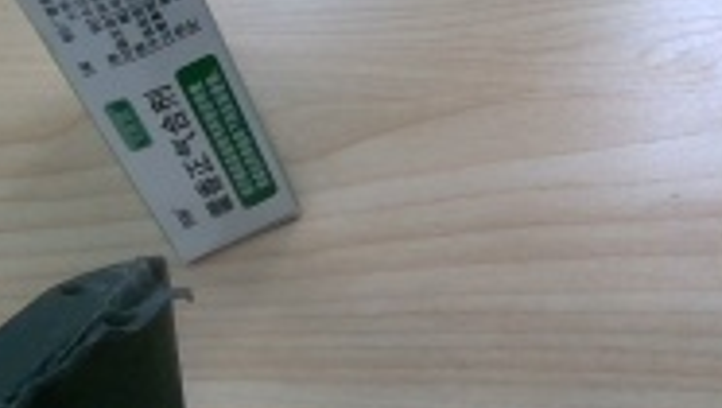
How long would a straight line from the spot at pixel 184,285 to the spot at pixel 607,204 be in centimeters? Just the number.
9.1
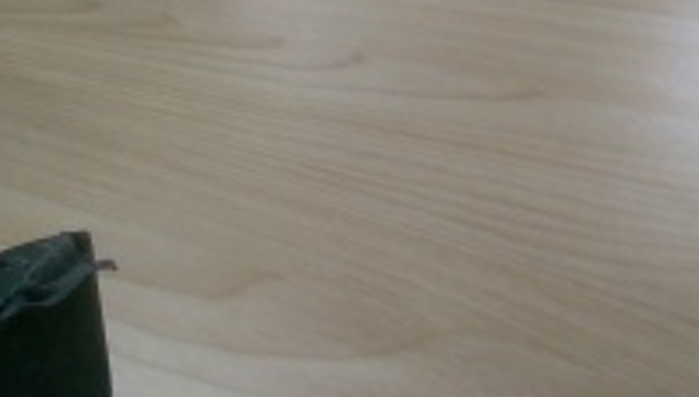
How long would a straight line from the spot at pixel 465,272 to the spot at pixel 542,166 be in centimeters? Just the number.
4.6
